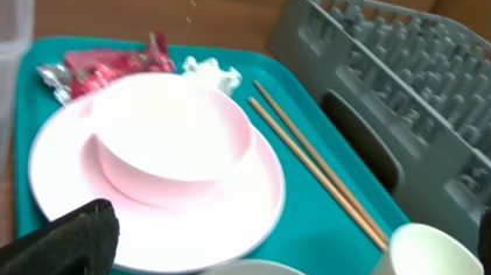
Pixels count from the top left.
> Which is closer to the end-of-arm tool, the bowl at [173, 127] or the crinkled red snack wrapper? Tell me briefly.
It's the bowl.
